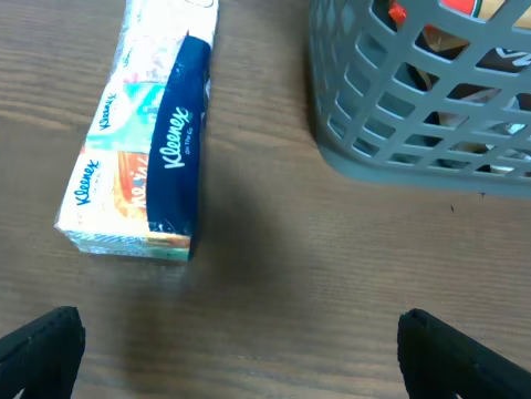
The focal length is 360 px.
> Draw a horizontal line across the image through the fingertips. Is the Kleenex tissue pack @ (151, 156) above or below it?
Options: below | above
above
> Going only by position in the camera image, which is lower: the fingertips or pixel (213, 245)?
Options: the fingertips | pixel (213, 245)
the fingertips
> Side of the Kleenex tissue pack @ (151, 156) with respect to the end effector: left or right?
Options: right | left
left
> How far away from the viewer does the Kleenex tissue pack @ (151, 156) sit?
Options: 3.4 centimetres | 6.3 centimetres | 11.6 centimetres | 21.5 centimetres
21.5 centimetres
